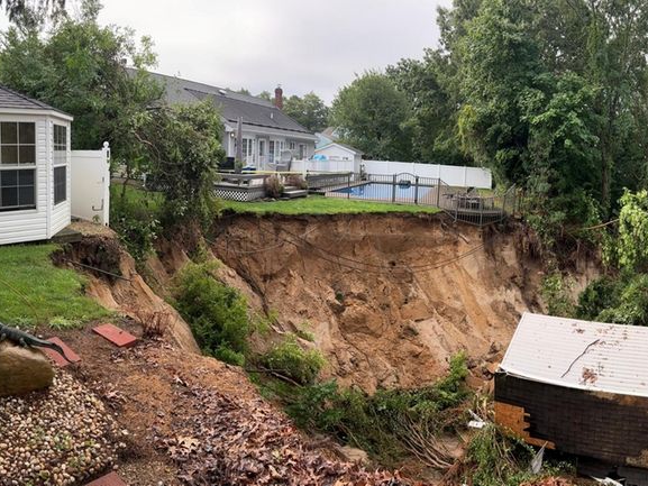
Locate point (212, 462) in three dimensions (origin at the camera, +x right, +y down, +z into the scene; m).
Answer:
(-1.15, 2.28, 6.17)

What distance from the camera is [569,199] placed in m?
21.4

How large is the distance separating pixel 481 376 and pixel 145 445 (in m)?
12.9

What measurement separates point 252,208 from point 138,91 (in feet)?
15.2

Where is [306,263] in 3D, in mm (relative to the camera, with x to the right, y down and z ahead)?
(-568, 636, 18806)

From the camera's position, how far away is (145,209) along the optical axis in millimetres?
14899

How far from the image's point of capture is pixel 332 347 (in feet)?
56.5

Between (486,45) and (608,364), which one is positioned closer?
(608,364)

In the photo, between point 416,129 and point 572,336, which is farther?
point 416,129

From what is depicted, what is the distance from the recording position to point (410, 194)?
73.8 feet

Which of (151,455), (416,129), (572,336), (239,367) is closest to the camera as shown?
(151,455)

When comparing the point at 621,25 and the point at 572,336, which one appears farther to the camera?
the point at 621,25

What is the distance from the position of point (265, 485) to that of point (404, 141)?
35871 millimetres

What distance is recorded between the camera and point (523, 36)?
70.3ft

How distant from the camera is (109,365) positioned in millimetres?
7913

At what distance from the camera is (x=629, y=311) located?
16078 mm

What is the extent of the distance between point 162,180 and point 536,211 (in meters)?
13.2

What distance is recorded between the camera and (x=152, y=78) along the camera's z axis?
62.0ft

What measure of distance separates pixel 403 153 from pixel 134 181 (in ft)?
85.2

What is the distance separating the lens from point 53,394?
22.1 feet

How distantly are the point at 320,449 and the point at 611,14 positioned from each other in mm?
19320

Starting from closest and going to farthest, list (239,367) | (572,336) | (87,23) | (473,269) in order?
1. (239,367)
2. (572,336)
3. (87,23)
4. (473,269)

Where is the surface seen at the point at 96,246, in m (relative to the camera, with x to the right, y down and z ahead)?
(-4.61, 0.07, 12.01)
